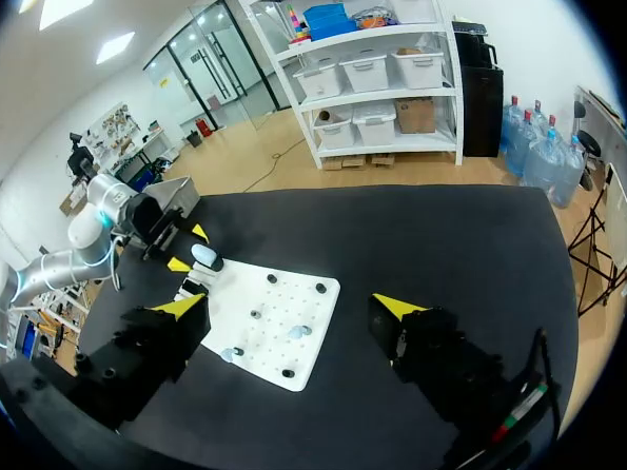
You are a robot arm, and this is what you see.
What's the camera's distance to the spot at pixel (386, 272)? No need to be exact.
29 centimetres
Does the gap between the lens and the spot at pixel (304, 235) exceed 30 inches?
no
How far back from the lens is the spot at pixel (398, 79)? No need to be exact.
113 centimetres
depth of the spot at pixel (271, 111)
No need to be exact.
327 centimetres
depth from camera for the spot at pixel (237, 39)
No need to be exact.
221 centimetres
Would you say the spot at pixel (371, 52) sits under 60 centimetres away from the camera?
no
